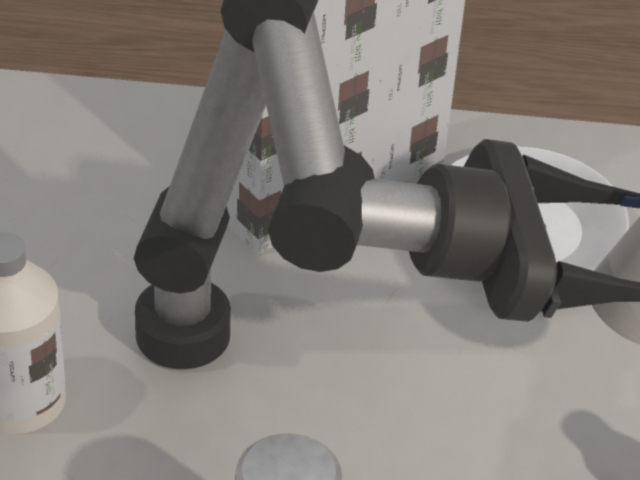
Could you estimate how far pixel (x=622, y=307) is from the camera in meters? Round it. 1.15 m.
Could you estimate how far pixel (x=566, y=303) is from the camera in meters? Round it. 1.09 m.
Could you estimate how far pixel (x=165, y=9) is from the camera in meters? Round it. 3.04 m.
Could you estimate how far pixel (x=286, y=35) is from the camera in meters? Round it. 1.05 m.
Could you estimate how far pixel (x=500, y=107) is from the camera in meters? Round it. 2.89 m.
